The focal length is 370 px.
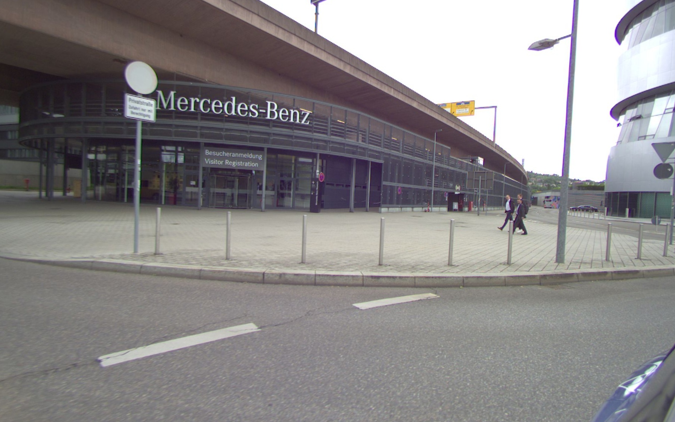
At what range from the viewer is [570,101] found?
8394 mm

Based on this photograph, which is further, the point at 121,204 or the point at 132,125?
the point at 121,204

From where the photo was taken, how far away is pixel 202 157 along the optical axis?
2275cm

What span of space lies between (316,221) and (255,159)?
304 inches

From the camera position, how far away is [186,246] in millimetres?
8718

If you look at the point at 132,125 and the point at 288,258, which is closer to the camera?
the point at 288,258

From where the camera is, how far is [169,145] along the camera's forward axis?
82.5 feet

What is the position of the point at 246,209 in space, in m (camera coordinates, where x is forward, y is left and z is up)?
(24.14, 5.94, 0.10)

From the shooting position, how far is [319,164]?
1212 inches

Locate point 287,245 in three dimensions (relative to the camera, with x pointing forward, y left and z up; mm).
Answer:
(9462, 1266, -845)

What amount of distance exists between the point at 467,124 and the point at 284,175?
99.5ft

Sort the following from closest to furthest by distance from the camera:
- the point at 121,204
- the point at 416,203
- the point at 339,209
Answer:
the point at 121,204
the point at 339,209
the point at 416,203

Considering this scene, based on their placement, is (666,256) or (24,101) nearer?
(666,256)

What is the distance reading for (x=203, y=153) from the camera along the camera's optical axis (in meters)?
22.7

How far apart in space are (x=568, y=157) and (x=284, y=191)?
2652 centimetres

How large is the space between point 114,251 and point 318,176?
19.0 m

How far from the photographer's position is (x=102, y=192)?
2769 cm

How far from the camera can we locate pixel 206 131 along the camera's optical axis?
21801mm

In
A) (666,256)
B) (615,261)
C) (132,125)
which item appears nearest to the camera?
(615,261)

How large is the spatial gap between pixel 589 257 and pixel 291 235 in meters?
8.07

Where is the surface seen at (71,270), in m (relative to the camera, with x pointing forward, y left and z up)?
(6.38, 4.58, -0.98)

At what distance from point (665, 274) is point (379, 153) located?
23.0m

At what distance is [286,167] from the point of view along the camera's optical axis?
3287 centimetres
